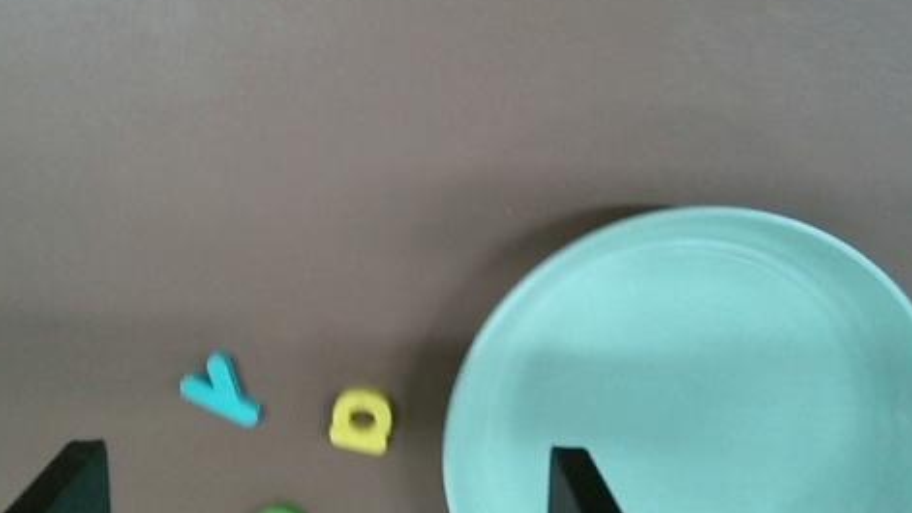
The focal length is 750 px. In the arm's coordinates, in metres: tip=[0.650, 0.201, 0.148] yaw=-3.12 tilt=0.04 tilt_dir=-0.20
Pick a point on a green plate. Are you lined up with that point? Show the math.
Green plate: pixel (690, 401)
Going straight down, the gripper lands at: (369, 295)
Error right in the image ≈ 0.133 m
Error up in the image ≈ -0.046 m
Image right, in the arm's axes = (cos(yaw), sin(yaw)) = (cos(-3.12), sin(-3.12)) = (-1.000, -0.022)
Image up, in the arm's axes = (-sin(yaw), cos(yaw)) = (0.022, -1.000)
Move = error right × image right + error up × image up = 0.133 × (-1.000, -0.022) + (-0.046) × (0.022, -1.000) = (-0.134, 0.043) m
New position = tip + move = (0.650, 0.201) + (-0.134, 0.043) = (0.516, 0.244) m
Length of the move = √((-0.134)² + 0.043²) = 0.141 m
Lined up (within 0.02 m)? 0.141 ≥ 0.02, so no
